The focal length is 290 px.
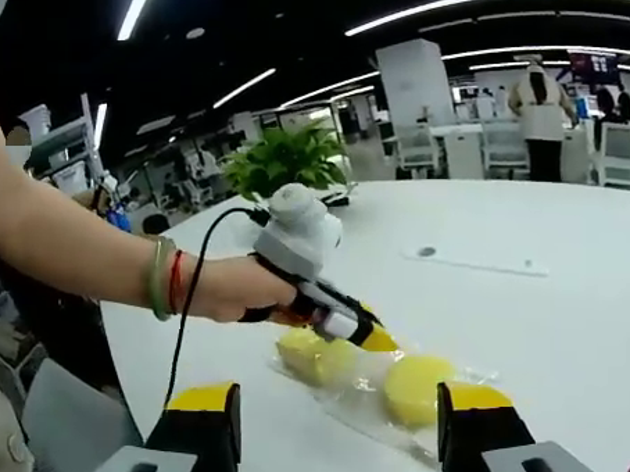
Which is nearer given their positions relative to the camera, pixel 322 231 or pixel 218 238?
pixel 322 231

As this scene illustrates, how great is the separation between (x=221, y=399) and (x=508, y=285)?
45.8cm

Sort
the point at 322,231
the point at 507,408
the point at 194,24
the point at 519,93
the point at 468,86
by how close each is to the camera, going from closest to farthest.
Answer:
1. the point at 507,408
2. the point at 322,231
3. the point at 519,93
4. the point at 194,24
5. the point at 468,86

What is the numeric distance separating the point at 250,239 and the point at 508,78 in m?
5.884

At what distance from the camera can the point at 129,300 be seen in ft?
0.773

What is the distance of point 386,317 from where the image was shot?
0.421m

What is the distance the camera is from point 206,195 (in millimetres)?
5596

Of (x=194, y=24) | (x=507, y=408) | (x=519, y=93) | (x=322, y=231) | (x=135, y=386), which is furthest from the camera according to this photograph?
(x=194, y=24)

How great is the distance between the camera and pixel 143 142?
505.5 centimetres

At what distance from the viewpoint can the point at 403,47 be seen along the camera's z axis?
14.820 feet

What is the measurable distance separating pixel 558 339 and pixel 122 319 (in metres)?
0.950

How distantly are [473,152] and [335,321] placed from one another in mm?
3088

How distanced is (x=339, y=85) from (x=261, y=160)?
5.178 metres

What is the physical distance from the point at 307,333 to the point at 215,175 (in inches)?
225.67

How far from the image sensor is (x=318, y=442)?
25.4 cm

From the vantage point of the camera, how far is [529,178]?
230.7cm

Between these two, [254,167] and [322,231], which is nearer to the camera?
[322,231]

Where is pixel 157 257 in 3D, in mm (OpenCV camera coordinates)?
(-142, 17, 237)

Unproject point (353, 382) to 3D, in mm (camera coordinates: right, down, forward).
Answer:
(45, 178, 324)

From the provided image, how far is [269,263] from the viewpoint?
0.267 meters

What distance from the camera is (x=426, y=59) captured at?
4.457 metres

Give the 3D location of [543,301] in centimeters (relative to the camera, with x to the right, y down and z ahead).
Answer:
(33.4, 9.2, 32.7)

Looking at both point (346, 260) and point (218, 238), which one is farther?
point (218, 238)
